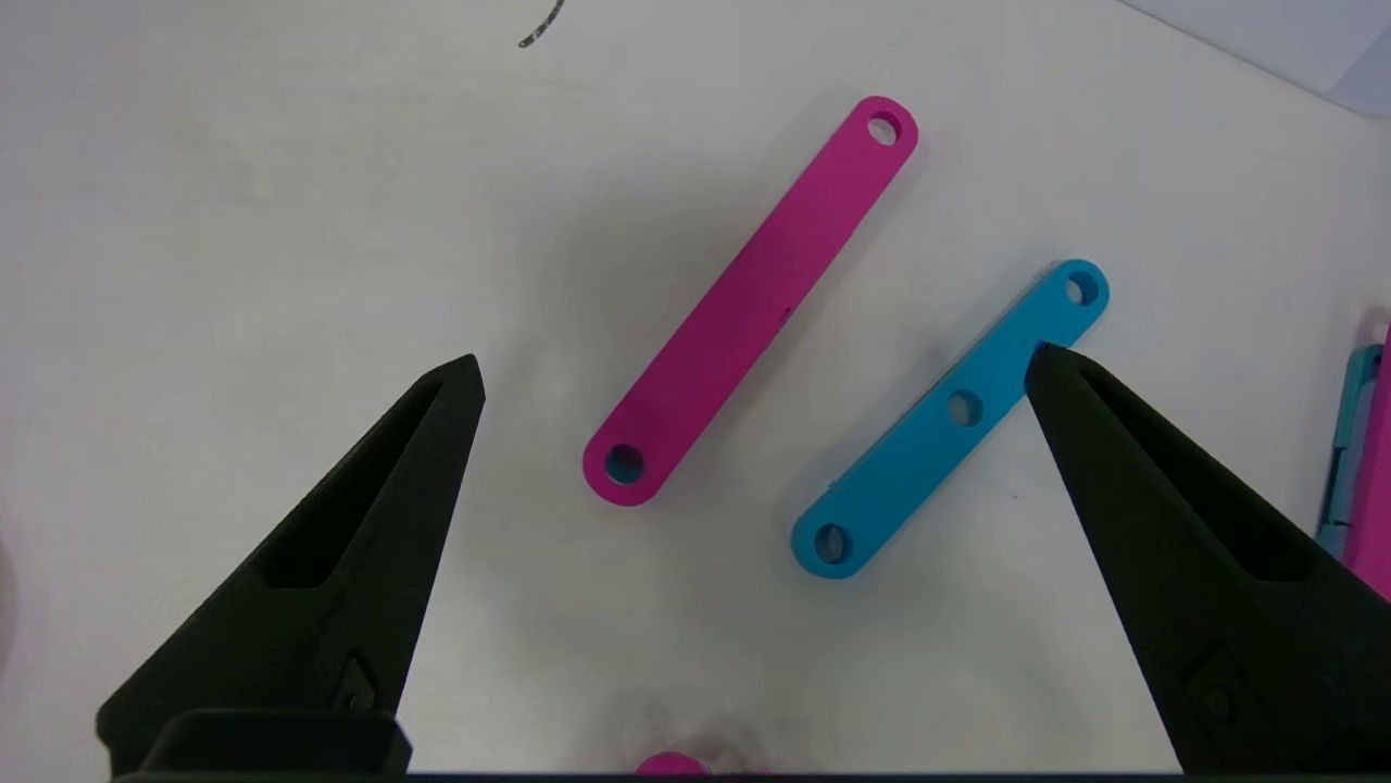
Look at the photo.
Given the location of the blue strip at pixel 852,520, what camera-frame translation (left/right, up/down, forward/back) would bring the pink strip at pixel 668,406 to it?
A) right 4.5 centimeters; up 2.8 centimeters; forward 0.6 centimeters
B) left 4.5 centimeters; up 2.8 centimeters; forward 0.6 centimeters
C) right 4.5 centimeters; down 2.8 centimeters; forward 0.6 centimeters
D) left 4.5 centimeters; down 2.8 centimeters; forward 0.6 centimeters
C
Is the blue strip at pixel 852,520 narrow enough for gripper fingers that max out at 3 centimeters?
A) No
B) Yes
B
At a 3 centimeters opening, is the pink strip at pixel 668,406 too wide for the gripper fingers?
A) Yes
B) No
B
